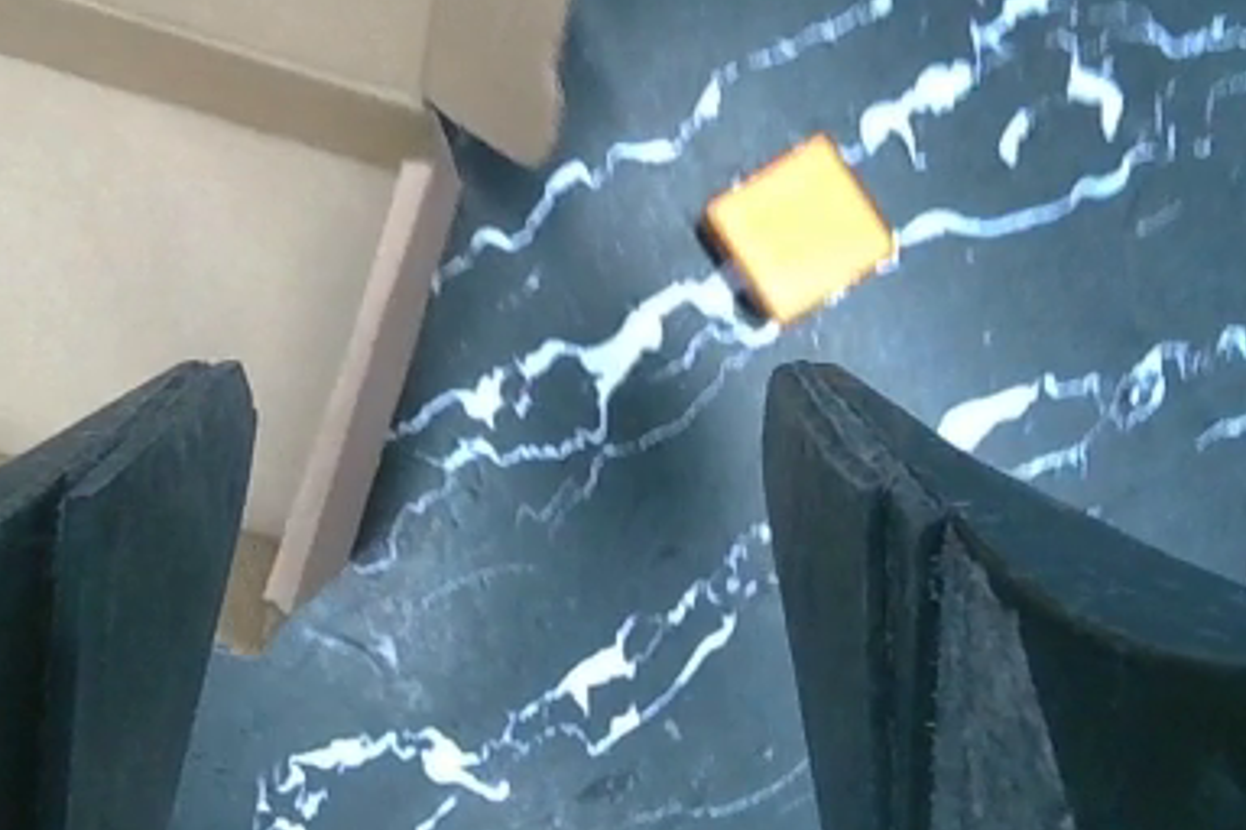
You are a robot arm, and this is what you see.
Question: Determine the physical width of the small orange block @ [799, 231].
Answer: Roughly 3.0 centimetres

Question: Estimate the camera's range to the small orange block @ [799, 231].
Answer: Roughly 25.8 centimetres

